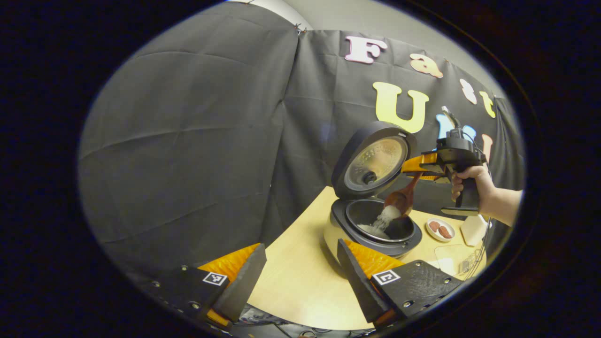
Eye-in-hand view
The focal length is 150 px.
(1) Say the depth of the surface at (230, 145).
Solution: 27.0 in.
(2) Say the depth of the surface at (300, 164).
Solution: 39.9 in.
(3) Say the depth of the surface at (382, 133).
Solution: 11.8 in.
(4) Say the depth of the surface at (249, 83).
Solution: 25.4 in.
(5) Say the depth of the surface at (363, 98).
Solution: 30.1 in.
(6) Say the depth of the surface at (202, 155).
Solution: 22.6 in.
